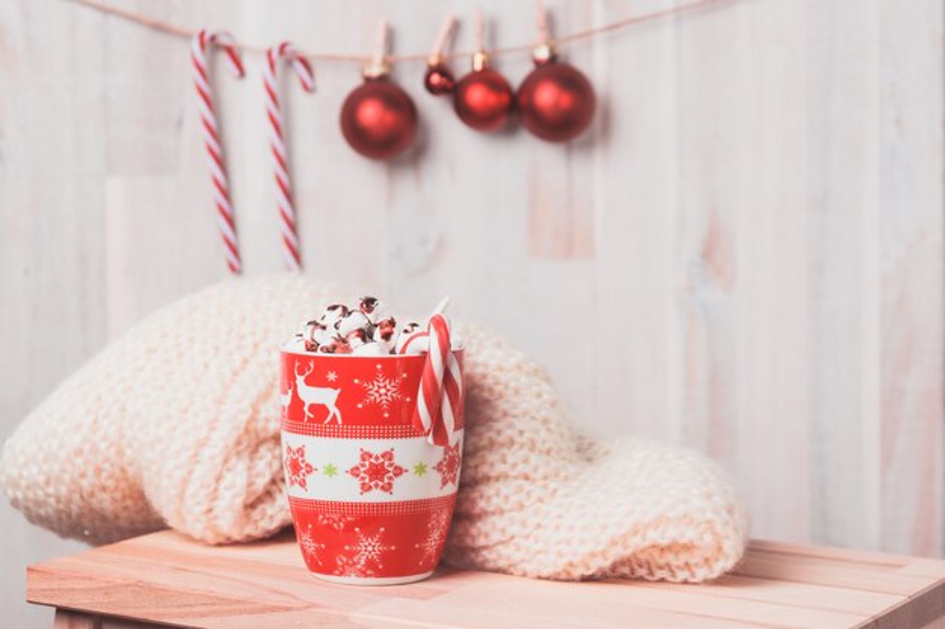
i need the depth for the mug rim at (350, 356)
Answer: approx. 88.7 centimeters
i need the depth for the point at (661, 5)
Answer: approx. 125.4 centimeters
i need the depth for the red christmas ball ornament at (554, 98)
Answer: approx. 123.6 centimeters
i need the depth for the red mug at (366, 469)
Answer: approx. 88.9 centimeters
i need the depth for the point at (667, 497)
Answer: approx. 89.5 centimeters
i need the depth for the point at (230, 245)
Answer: approx. 138.5 centimeters
